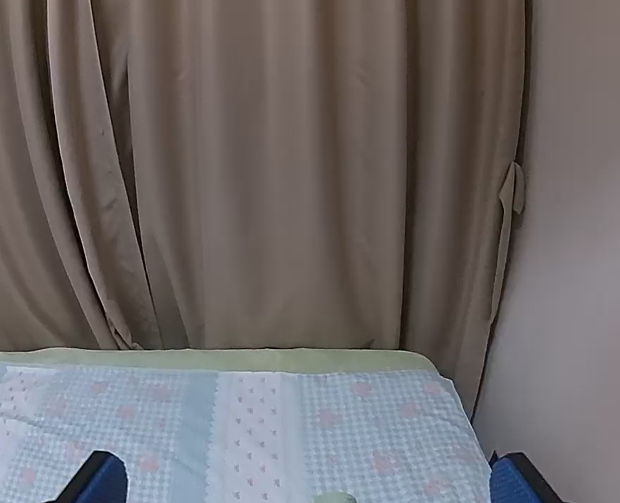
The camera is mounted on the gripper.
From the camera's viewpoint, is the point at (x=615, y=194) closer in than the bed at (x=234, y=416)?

Yes

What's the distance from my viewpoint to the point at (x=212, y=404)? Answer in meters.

Roughly 0.834 meters

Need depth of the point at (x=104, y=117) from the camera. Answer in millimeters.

Roughly 846 millimeters

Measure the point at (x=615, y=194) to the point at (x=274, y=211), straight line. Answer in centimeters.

Roughly 70.2 centimeters

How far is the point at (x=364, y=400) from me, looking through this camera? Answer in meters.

Roughly 0.865 meters

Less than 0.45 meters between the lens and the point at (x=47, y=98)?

No

